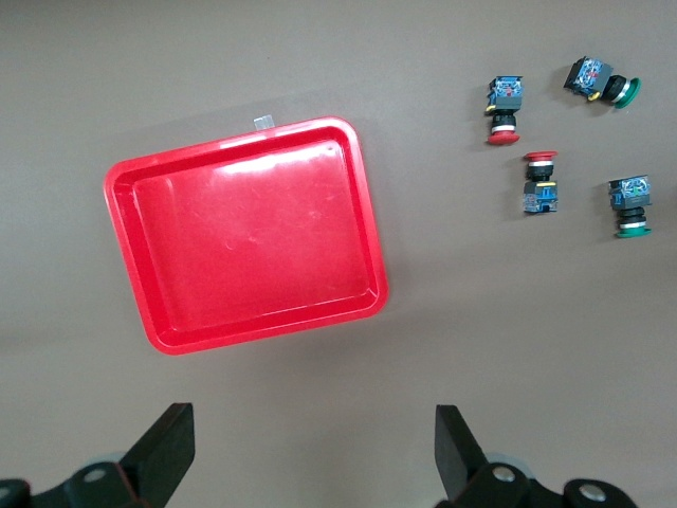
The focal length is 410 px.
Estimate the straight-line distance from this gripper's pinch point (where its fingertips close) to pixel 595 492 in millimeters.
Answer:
98

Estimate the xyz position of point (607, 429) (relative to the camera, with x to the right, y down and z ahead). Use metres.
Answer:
(0.398, 0.255, 0.608)

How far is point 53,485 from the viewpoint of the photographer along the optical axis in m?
0.619

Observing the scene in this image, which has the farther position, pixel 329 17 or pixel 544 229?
pixel 544 229

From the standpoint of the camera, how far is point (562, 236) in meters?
0.560

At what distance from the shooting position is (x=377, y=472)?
618 mm

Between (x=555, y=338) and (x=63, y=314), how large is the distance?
0.701 meters

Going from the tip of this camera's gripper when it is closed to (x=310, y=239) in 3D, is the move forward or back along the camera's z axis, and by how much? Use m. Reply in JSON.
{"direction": "forward", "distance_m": 0.392}

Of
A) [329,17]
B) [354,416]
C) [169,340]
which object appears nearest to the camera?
[329,17]

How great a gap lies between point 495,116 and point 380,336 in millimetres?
328

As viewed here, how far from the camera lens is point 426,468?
2.023ft

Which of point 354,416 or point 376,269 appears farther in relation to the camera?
point 354,416

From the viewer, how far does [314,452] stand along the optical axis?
0.612 meters

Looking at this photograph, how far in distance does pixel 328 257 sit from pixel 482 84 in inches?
11.94

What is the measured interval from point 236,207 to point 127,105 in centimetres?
19.2

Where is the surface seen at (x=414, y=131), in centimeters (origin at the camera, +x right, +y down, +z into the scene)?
(9.5, -16.6, 53.7)

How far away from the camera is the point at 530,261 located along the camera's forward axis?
22.27 inches

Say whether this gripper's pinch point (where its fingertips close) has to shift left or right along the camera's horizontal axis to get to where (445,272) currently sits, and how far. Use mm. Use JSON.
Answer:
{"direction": "right", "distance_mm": 154}

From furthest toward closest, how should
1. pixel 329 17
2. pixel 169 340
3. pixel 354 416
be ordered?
pixel 354 416, pixel 169 340, pixel 329 17

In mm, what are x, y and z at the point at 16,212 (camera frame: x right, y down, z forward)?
(-441, -63, 551)

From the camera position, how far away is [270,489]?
62.2cm

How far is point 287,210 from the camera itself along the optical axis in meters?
0.549

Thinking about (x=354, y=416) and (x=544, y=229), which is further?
(x=354, y=416)

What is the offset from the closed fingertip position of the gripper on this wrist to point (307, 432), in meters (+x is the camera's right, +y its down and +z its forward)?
(-0.041, 0.195, 0.442)

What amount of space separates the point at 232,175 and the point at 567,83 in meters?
0.449

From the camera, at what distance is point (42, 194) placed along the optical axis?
0.548 metres

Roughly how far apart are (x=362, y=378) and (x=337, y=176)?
0.288m
